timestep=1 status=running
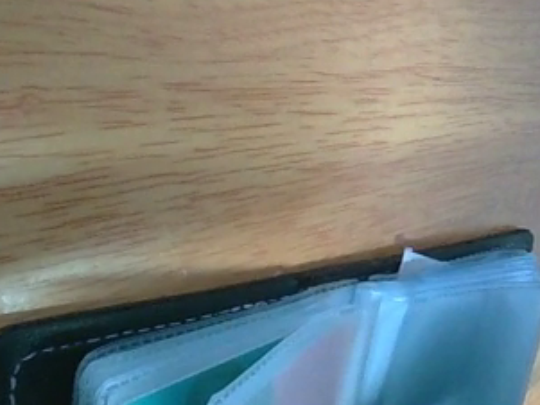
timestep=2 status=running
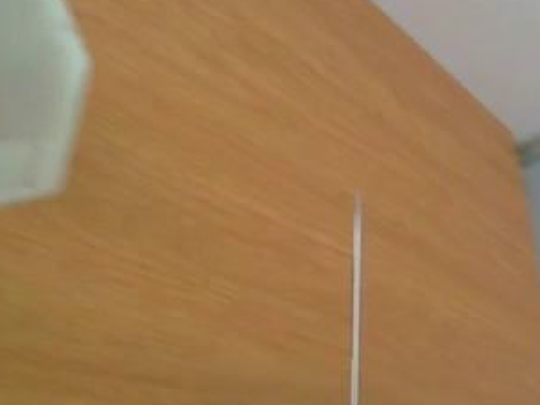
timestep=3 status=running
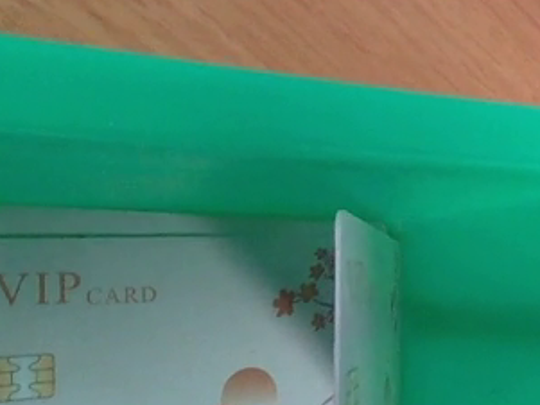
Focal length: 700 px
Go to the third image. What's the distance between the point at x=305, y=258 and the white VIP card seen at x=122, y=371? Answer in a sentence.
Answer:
I'd say 4.7 cm.
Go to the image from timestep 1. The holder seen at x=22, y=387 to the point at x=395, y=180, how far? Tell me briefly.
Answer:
approx 8.7 cm
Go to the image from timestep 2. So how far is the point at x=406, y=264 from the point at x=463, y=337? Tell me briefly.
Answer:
Roughly 10.0 cm.
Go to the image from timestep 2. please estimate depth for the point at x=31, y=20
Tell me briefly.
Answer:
Close to 30.7 cm.
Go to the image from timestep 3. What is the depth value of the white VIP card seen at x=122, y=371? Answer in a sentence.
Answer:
The white VIP card seen at x=122, y=371 sits about 14.8 cm away.
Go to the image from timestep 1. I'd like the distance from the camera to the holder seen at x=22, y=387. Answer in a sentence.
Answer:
That's 10.0 cm.
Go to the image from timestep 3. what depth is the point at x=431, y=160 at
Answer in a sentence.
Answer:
It's 9.5 cm away.
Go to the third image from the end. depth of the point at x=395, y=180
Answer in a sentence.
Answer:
I'd say 15.4 cm.
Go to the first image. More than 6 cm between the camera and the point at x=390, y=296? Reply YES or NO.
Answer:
YES
